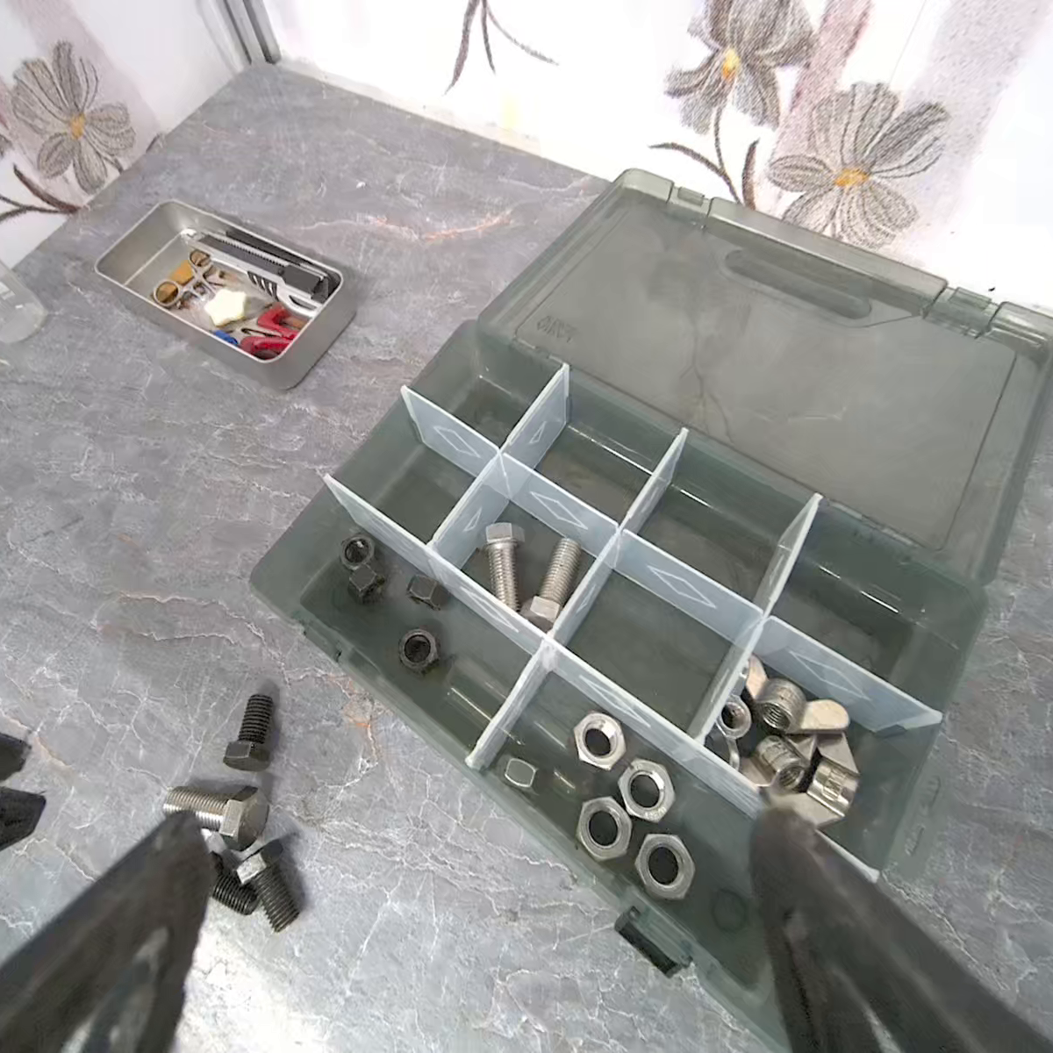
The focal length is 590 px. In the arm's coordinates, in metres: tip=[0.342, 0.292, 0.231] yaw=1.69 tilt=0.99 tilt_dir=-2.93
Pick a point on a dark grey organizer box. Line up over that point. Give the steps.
Dark grey organizer box: at (720, 506)
Going straight down, the gripper lands at: (532, 866)
Gap right in the image ≈ 0.115 m
Gap up in the image ≈ 0.168 m
Image right, in the arm's axes = (cos(yaw), sin(yaw)) = (cos(1.69), sin(1.69)) = (-0.119, 0.993)
Image up, in the arm's axes = (-sin(yaw), cos(yaw)) = (-0.993, -0.119)
Move = gap right × image right + gap up × image up = 0.115 × (-0.119, 0.993) + 0.168 × (-0.993, -0.119) = (-0.181, 0.094) m
Target = tip + move = (0.342, 0.292) + (-0.181, 0.094) = (0.161, 0.386) m
Length of the move = √((-0.181)² + 0.094²) = 0.204 m
Lined up to begin with (within 0.02 m)? 0.204 ≥ 0.02, so no
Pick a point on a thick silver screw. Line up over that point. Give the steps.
Thick silver screw: at (504, 535)
Going straight down, the gripper lands at: (532, 866)
Gap right in the image ≈ -0.007 m
Gap up in the image ≈ 0.148 m
Image right, in the arm's axes = (cos(yaw), sin(yaw)) = (cos(1.69), sin(1.69)) = (-0.119, 0.993)
Image up, in the arm's axes = (-sin(yaw), cos(yaw)) = (-0.993, -0.119)
Move = gap right × image right + gap up × image up = -0.007 × (-0.119, 0.993) + 0.148 × (-0.993, -0.119) = (-0.146, -0.025) m
Target = tip + move = (0.342, 0.292) + (-0.146, -0.025) = (0.196, 0.267) m
Length of the move = √((-0.146)² + (-0.025)²) = 0.148 m
Lined up to begin with (within 0.02 m)? 0.148 ≥ 0.02, so no
